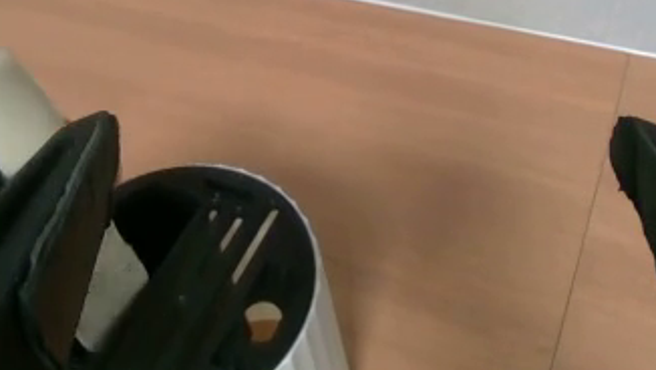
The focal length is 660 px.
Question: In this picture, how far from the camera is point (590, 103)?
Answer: 0.635 m.

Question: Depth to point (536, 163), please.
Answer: 0.618 m.

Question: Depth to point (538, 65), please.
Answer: 0.665 m.

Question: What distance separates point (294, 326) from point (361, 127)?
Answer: 0.382 m.

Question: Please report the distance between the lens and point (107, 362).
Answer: 0.309 m.

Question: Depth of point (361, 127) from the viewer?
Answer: 0.674 m.

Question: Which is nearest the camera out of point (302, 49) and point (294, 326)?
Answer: Point (294, 326).

